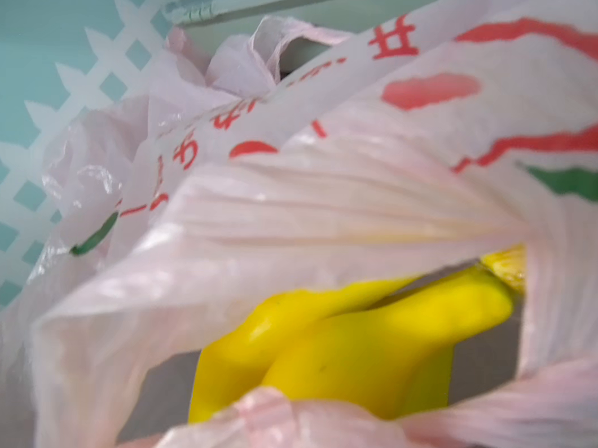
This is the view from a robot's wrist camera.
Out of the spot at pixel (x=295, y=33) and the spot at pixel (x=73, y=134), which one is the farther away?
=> The spot at pixel (x=73, y=134) is the farther one.
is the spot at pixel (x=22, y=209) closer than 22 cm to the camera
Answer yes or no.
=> No.
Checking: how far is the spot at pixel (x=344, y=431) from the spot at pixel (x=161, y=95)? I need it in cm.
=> Somewhere around 48 cm.
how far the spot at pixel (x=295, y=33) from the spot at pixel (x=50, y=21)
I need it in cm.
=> Straight line: 34 cm.
